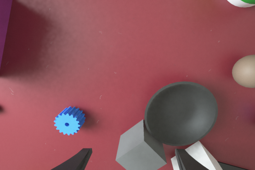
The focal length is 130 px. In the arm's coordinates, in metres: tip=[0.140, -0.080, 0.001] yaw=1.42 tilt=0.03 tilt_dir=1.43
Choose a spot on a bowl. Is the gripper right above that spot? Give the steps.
Bowl: pixel (181, 114)
Where the gripper would land: (135, 111)
Gap right in the image: about 0.067 m
Gap up in the image: about -0.003 m
Image right, in the arm's axes = (cos(yaw), sin(yaw)) = (cos(1.42), sin(1.42)) = (0.150, 0.989)
Image up, in the arm's axes = (-sin(yaw), cos(yaw)) = (-0.989, 0.150)
Move = gap right * image right + gap up * image up = 0.067 * (0.150, 0.989) + (-0.003) * (-0.989, 0.150) = (0.013, 0.066) m
New position = tip + move = (0.140, -0.080) + (0.013, 0.066) = (0.153, -0.014) m
Distance to move = sqrt(0.013^2 + 0.066^2) = 0.067 m
Lined up (within 0.02 m)? 0.067 >= 0.02, so no
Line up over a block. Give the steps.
Block: pixel (140, 149)
Where the gripper would land: (135, 111)
Gap right in the image: about 0.007 m
Gap up in the image: about -0.027 m
Image right, in the arm's axes = (cos(yaw), sin(yaw)) = (cos(1.42), sin(1.42)) = (0.150, 0.989)
Image up, in the arm's axes = (-sin(yaw), cos(yaw)) = (-0.989, 0.150)
Move = gap right * image right + gap up * image up = 0.007 * (0.150, 0.989) + (-0.027) * (-0.989, 0.150) = (0.028, 0.003) m
New position = tip + move = (0.140, -0.080) + (0.028, 0.003) = (0.168, -0.077) m
Distance to move = sqrt(0.028^2 + 0.003^2) = 0.028 m
Lined up already (within 0.02 m)? 0.028 >= 0.02, so no
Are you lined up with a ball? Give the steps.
Ball: pixel (253, 71)
Where the gripper would land: (135, 111)
Gap right in the image: about 0.131 m
Gap up in the image: about 0.068 m
Image right, in the arm's axes = (cos(yaw), sin(yaw)) = (cos(1.42), sin(1.42)) = (0.150, 0.989)
Image up, in the arm's axes = (-sin(yaw), cos(yaw)) = (-0.989, 0.150)
Move = gap right * image right + gap up * image up = 0.131 * (0.150, 0.989) + 0.068 * (-0.989, 0.150) = (-0.048, 0.140) m
New position = tip + move = (0.140, -0.080) + (-0.048, 0.140) = (0.092, 0.060) m
Distance to move = sqrt((-0.048)^2 + 0.140^2) = 0.148 m
Lined up (within 0.02 m)? 0.148 >= 0.02, so no
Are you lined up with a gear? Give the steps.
Gear: pixel (70, 120)
Where the gripper would land: (135, 111)
Gap right in the image: about -0.088 m
Gap up in the image: about -0.002 m
Image right, in the arm's axes = (cos(yaw), sin(yaw)) = (cos(1.42), sin(1.42)) = (0.150, 0.989)
Image up, in the arm's axes = (-sin(yaw), cos(yaw)) = (-0.989, 0.150)
Move = gap right * image right + gap up * image up = -0.088 * (0.150, 0.989) + (-0.002) * (-0.989, 0.150) = (-0.011, -0.087) m
New position = tip + move = (0.140, -0.080) + (-0.011, -0.087) = (0.129, -0.167) m
Distance to move = sqrt((-0.011)^2 + (-0.087)^2) = 0.088 m
Lined up (within 0.02 m)? 0.088 >= 0.02, so no
